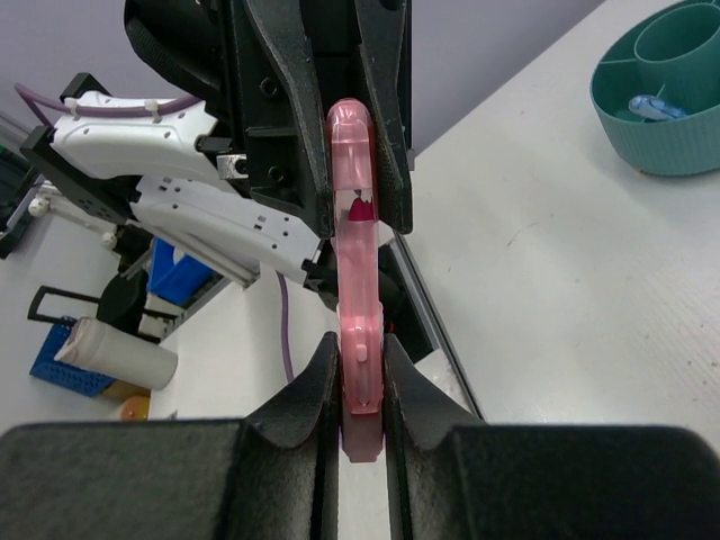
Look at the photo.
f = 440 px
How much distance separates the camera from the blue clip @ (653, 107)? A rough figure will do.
approximately 35 cm

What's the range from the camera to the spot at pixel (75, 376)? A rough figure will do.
approximately 222 cm

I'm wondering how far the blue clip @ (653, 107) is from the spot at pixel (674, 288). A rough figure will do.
approximately 16 cm

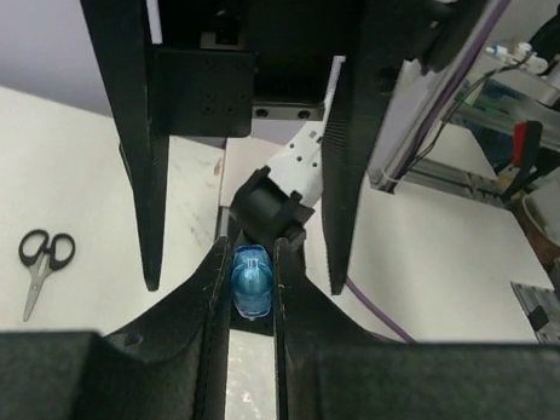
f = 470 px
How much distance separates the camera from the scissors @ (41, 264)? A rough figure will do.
approximately 53 cm

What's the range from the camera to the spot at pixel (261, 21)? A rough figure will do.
approximately 16 cm

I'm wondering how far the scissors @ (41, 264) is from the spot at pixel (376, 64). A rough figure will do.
approximately 49 cm

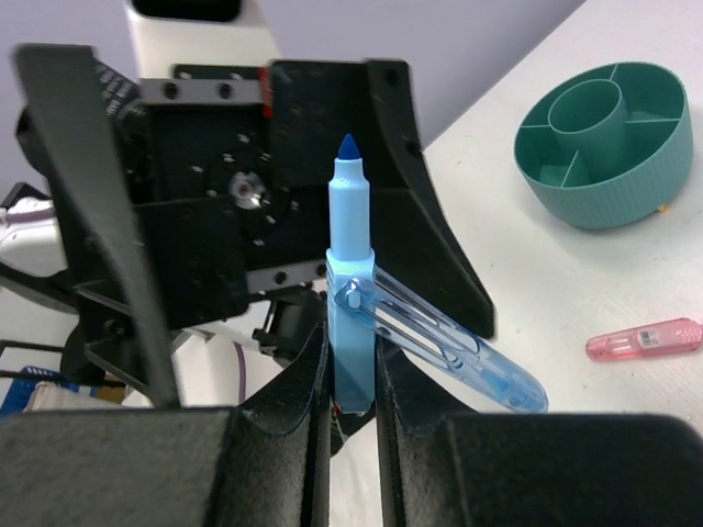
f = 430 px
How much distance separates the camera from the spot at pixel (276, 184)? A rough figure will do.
approximately 18 cm

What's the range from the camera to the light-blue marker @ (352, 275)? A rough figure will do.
approximately 11 cm

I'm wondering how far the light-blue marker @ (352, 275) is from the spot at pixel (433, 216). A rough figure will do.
approximately 6 cm

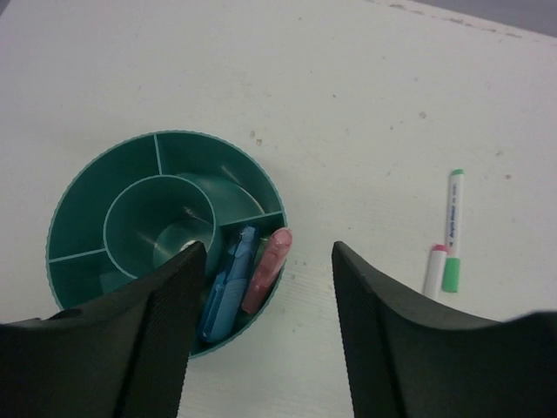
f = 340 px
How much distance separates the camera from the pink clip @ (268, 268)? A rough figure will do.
approximately 20 cm

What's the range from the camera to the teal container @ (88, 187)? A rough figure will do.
approximately 23 cm

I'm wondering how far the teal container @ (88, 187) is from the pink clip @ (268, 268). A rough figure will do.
approximately 14 cm

